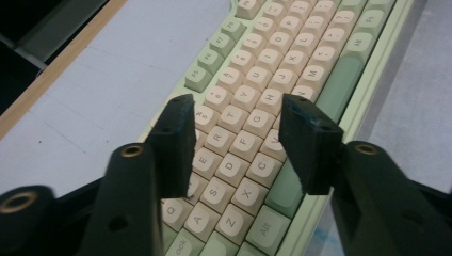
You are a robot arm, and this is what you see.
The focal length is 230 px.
(1) What's one of the letter keys's width? Report lengths in mm. Tell me briefly.
Solution: Best guess: 16 millimetres.
(2) Estimate the camera's range to the letter keys. Report lengths in mm. Tell me briefly.
Solution: 152 millimetres or so.
